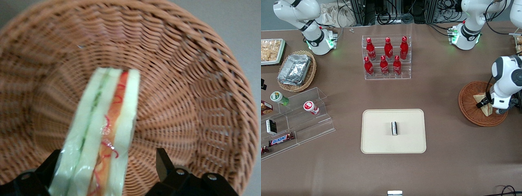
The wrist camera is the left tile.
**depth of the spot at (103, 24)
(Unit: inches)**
Around 6.1 in.

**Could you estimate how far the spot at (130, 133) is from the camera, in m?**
Around 0.131 m.

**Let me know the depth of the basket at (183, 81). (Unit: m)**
Around 0.180 m.

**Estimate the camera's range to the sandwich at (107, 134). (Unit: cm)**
Around 12.3 cm.

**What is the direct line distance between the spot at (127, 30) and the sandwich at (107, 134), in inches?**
Around 4.1 in.

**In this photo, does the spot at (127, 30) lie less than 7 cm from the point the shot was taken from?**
No.

